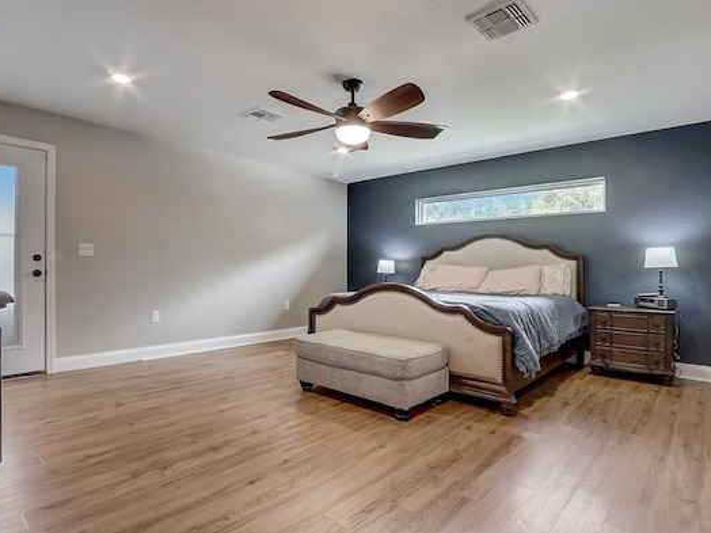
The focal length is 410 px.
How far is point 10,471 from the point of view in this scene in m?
2.04

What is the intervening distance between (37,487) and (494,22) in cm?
331

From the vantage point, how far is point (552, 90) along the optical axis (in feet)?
10.7

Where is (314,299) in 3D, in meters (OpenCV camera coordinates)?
(-0.64, 0.50, 6.34)

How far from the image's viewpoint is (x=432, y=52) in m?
2.69

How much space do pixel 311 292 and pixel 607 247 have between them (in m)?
3.89

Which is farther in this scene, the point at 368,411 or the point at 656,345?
the point at 656,345

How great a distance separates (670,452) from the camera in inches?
90.5

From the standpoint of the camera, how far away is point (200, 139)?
454 cm

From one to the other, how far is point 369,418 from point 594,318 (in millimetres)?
2535

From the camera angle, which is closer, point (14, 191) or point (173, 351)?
point (14, 191)

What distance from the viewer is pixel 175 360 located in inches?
176

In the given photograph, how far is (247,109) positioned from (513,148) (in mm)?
3030

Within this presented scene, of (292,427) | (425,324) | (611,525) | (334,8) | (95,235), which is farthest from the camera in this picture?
(95,235)

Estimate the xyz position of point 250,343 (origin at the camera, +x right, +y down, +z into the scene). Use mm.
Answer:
(-1381, 1014, 5419)

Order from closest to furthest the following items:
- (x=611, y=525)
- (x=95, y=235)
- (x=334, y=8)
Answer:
(x=611, y=525) < (x=334, y=8) < (x=95, y=235)

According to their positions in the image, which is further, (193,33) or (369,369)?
(369,369)

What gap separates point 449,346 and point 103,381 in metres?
2.98

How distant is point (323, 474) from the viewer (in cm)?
204

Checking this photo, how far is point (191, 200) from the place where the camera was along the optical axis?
15.9 ft

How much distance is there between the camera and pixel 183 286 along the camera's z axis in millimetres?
4797

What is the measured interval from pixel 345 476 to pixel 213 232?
12.4ft

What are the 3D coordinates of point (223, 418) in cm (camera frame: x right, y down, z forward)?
(-89, 102, 278)
